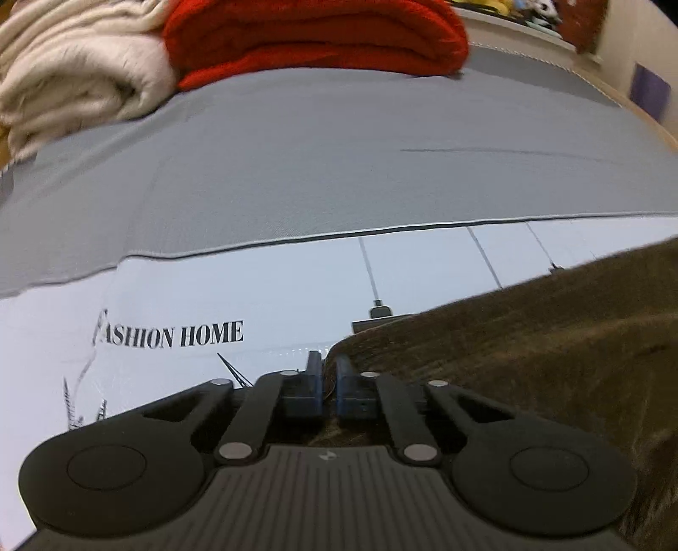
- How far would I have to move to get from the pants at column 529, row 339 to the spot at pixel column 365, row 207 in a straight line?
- 0.184m
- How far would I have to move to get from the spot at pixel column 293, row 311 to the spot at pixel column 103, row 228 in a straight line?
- 0.254m
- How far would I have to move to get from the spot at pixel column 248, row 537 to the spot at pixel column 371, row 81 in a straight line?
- 0.638m
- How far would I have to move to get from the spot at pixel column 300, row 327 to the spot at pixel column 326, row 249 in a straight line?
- 0.073m
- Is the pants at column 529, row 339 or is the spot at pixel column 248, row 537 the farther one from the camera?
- the pants at column 529, row 339
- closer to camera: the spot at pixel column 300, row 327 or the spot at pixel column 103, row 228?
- the spot at pixel column 300, row 327
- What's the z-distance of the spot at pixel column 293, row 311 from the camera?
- 0.227m
